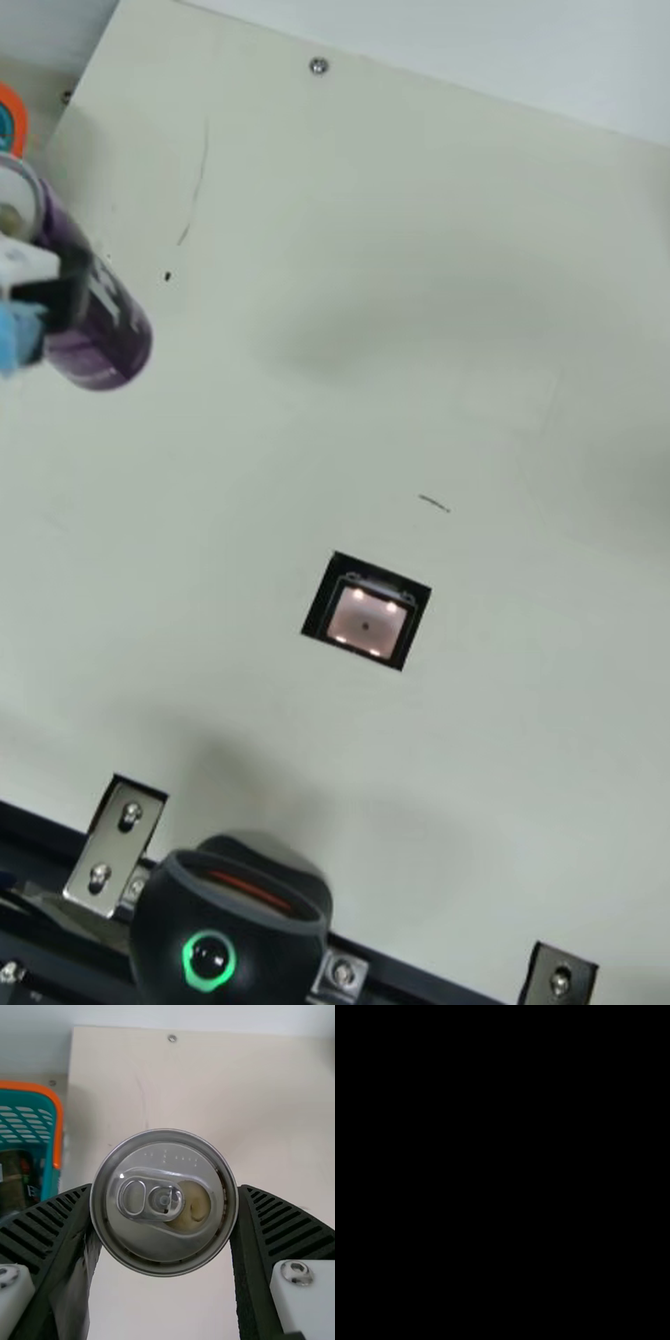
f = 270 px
(1) Is point (x=60, y=1137) nearer the camera than the dark can located at (x=15, y=1180), or is it the reverse?
Solution: point (x=60, y=1137)
(2) Tell me the distance from the viewpoint to point (x=40, y=1272). Use millimetres. Leave out the unit.
Solution: 78
(3) Tell me whether point (x=153, y=1252) is closer to the camera than point (x=200, y=1115). (yes/no)
Solution: yes
(4) distance from point (x=200, y=1115) to the dark can located at (x=15, y=1180) in millimetres? Leave out the unit.
Solution: 333
(5) How far is point (x=297, y=1186) from where the picture was taken in millimetres? Leave out the unit.
Solution: 419
(6) How far away from the viewer does point (x=297, y=1130) sit in millimetres? Leave out the unit.
Solution: 444
(7) How far does point (x=177, y=1066) lie from the point of view of this shot in millimetres? Leave out the unit.
Solution: 464
(8) What's the as-the-crow-flies distance from point (x=177, y=1066) to point (x=60, y=1137) in millimetres? Leave out the unit.
Solution: 232
